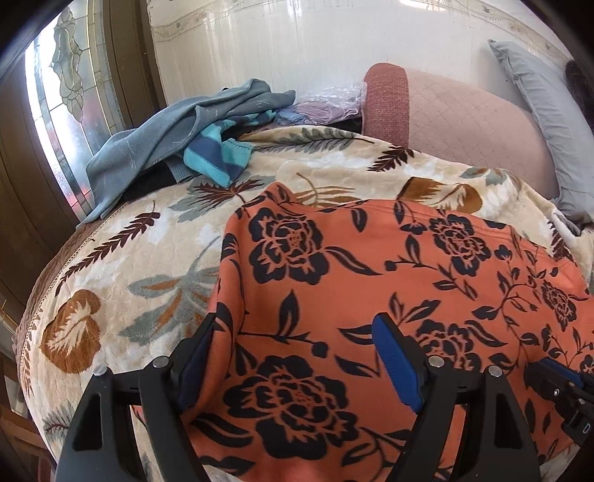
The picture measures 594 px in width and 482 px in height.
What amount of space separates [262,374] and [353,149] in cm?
37.7

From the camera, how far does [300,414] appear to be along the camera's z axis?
0.101 m

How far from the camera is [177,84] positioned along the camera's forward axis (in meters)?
0.718

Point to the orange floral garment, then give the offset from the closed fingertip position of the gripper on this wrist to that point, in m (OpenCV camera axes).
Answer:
[390,281], offset (0.074, -0.014, 0.038)

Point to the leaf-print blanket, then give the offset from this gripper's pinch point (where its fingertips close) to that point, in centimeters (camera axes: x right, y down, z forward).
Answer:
(123,259), offset (-23.1, -2.9, 11.0)

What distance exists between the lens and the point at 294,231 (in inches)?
7.38

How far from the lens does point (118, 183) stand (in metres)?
0.315

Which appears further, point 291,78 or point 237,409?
point 291,78

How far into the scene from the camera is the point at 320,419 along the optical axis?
98mm

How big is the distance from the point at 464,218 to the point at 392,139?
0.308m

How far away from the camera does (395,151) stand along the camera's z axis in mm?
353

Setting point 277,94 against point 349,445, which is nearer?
point 349,445

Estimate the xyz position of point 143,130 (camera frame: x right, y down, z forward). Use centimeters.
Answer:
(-26.3, -21.6, 28.5)

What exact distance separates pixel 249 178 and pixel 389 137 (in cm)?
32.0

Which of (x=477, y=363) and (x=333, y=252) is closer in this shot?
(x=477, y=363)

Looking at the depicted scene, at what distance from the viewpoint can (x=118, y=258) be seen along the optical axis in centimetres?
24.2

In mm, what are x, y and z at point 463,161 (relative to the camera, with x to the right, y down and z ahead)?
(372, -208, 376)

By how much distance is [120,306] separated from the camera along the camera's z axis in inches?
7.38

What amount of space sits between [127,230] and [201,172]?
0.155m
